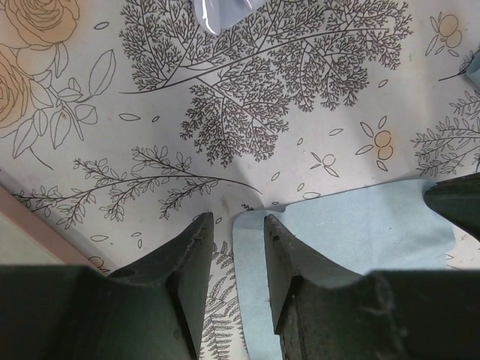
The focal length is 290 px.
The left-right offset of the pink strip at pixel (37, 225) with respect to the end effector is 4 inches to the left.
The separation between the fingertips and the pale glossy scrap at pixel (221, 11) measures 4 inches.
